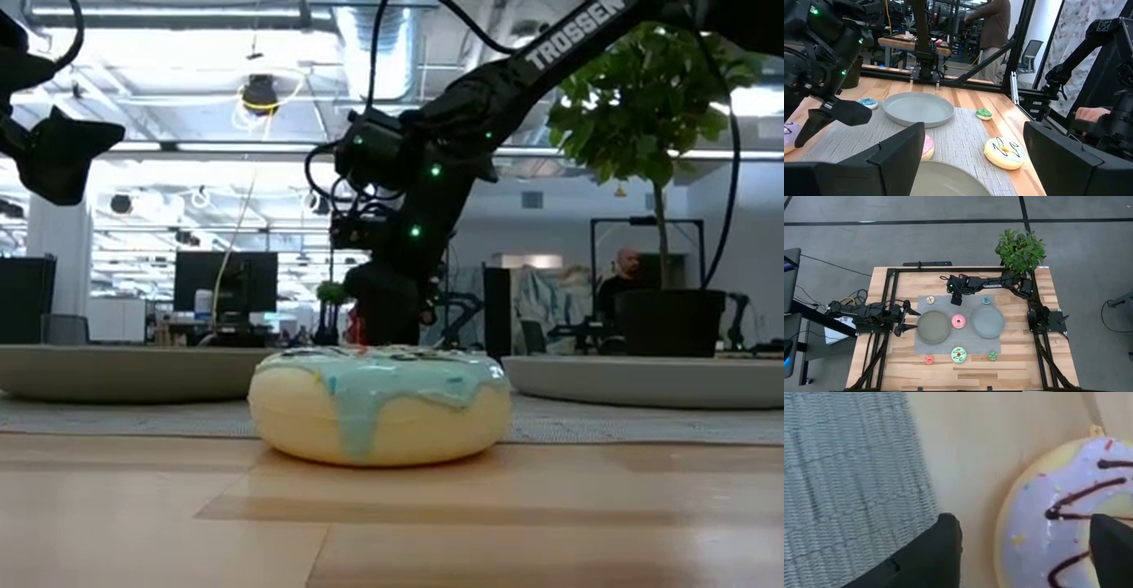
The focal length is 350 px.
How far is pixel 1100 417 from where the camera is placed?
150 mm

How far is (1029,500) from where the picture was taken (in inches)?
4.74

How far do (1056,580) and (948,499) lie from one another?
5.0 cm

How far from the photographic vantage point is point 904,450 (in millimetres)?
133

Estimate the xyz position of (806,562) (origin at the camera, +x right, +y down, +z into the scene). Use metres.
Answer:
(-0.051, 0.024, 0.125)

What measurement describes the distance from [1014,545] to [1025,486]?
0.072ft

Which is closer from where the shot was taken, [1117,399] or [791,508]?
[791,508]

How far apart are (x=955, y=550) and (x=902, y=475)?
0.155ft

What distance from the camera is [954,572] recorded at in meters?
0.10

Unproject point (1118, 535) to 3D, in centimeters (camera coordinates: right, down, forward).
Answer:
(4.1, 1.2, 8.6)

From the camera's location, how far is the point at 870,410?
5.18 inches

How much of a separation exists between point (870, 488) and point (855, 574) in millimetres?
31

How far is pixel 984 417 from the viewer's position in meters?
0.14

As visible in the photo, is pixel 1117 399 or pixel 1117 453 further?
pixel 1117 399

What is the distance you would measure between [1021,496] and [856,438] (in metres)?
0.06

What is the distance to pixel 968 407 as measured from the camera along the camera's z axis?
0.14m

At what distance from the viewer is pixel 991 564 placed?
136 millimetres

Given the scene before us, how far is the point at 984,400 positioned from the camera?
0.14 m

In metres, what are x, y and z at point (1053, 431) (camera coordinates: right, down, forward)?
(0.041, -0.026, 0.145)

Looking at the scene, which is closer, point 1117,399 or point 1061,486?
point 1061,486
